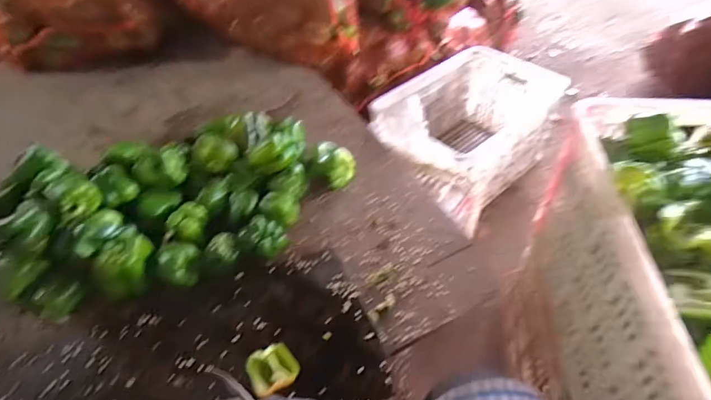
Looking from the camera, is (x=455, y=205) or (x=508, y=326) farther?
(x=508, y=326)

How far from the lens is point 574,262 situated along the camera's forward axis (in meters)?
0.62

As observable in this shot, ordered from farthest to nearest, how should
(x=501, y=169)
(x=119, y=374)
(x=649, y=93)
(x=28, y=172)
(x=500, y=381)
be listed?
(x=649, y=93) > (x=501, y=169) > (x=28, y=172) > (x=119, y=374) > (x=500, y=381)

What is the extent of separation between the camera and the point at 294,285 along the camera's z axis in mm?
671

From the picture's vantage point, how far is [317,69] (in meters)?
1.22

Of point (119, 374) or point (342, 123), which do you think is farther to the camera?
point (342, 123)

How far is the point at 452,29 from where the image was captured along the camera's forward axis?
148.8 cm

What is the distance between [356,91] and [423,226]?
0.65 meters

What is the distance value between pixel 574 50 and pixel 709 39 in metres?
0.52

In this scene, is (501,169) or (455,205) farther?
(501,169)

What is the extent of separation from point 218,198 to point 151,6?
2.760ft

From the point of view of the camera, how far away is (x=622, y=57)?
5.308ft

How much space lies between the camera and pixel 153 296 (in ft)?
2.17

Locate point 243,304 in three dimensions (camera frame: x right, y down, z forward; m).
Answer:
(-0.175, 0.163, 0.655)

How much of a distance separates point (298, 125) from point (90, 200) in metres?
0.41

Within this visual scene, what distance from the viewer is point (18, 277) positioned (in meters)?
0.65

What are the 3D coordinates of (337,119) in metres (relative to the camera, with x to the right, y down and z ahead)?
(-0.043, -0.198, 1.006)

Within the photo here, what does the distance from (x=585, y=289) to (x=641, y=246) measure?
0.15 m

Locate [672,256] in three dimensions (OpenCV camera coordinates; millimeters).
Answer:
(374, 66, 475)

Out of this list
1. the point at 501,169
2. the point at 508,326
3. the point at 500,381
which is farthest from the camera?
the point at 501,169

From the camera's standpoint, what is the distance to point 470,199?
2.831 feet

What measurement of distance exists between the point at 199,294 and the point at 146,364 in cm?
11.7

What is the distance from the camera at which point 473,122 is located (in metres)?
1.46
